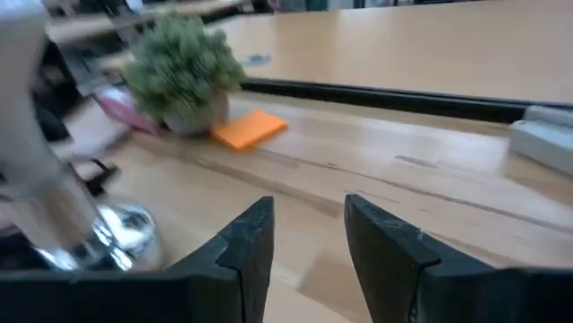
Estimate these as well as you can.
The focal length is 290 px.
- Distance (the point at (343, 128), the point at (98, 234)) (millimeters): 272
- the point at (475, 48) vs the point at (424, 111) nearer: point at (424, 111)
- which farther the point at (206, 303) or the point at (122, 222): point at (122, 222)
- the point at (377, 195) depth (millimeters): 256
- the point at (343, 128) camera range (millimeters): 360
